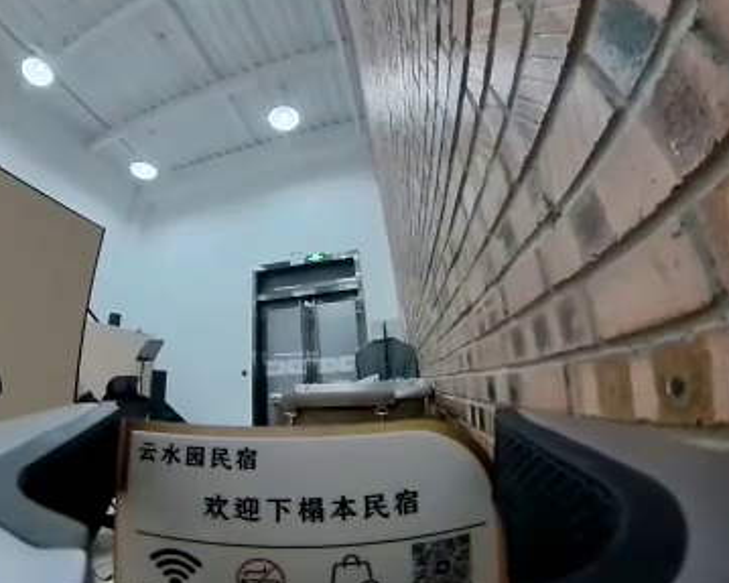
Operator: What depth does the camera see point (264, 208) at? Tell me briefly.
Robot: 17.3 feet.
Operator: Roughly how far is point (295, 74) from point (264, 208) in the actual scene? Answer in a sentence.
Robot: It comes to 7.9 feet.
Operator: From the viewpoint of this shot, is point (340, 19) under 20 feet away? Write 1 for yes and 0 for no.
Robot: 1
